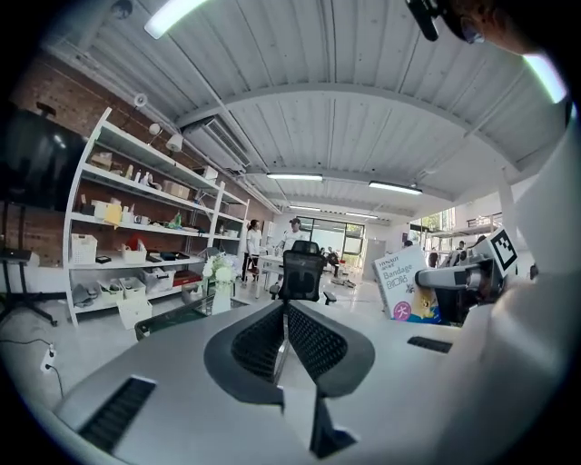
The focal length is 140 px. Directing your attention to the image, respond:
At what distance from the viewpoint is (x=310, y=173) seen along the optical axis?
2923mm

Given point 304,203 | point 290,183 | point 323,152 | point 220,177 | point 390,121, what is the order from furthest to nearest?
point 304,203
point 290,183
point 220,177
point 323,152
point 390,121

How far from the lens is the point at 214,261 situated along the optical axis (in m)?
0.568

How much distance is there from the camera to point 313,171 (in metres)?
2.895

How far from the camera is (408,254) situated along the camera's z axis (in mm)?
173

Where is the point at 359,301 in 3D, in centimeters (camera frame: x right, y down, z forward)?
(183.1, 177.9, 303.3)

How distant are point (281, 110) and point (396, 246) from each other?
587.7 cm

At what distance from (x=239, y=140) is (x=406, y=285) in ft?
9.844

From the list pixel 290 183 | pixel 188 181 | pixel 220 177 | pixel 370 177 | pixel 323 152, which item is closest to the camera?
pixel 188 181

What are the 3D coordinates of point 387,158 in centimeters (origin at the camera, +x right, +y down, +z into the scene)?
(182.5, -134.6, 199.3)

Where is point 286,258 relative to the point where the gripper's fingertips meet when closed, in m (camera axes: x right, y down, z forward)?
(-0.015, 0.256, 1.485)

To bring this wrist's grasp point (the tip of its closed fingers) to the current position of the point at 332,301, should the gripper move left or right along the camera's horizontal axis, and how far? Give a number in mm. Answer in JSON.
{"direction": "right", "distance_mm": 432}

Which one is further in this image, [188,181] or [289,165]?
[289,165]

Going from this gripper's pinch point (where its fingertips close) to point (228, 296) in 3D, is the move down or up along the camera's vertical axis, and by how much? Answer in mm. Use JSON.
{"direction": "down", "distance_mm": 250}

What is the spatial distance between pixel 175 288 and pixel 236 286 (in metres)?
1.338

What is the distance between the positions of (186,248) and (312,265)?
229.0 cm

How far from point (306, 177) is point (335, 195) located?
6.635 feet

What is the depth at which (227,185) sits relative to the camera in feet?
10.682

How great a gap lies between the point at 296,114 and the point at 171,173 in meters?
2.045

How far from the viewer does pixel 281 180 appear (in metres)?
3.896

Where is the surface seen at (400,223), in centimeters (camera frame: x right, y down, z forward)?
(460.8, -33.7, 461.6)

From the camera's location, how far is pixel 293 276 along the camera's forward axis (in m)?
1.539

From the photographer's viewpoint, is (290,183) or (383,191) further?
(290,183)

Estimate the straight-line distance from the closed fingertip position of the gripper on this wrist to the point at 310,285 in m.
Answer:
1.528

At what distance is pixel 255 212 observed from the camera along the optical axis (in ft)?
16.297

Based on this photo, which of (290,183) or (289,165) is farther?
(290,183)

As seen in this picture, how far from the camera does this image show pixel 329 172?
9.198 feet
